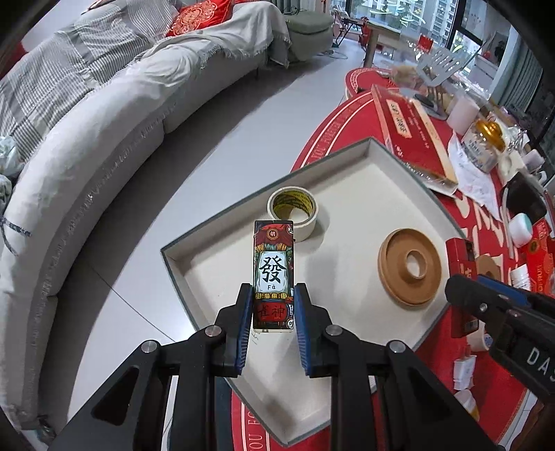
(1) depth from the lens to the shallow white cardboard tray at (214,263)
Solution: Approximately 20.6cm.
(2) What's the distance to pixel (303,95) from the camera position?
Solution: Its depth is about 109.4cm.
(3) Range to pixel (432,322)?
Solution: Estimated at 16.9cm.
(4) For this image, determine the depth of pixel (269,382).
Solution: Around 15.8cm.
